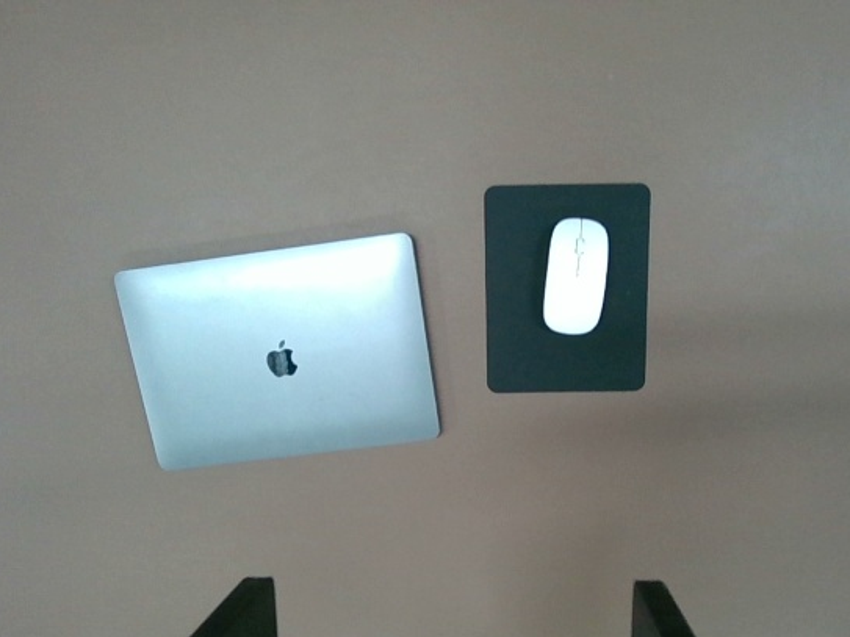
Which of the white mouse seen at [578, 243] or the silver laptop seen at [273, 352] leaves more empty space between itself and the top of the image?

the silver laptop

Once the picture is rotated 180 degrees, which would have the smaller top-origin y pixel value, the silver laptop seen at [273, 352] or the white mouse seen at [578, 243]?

the silver laptop

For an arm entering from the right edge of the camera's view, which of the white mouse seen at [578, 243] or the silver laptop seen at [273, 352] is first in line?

the white mouse

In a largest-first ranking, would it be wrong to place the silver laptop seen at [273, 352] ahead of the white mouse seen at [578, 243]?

no

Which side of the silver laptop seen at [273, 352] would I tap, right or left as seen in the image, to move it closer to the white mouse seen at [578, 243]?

left

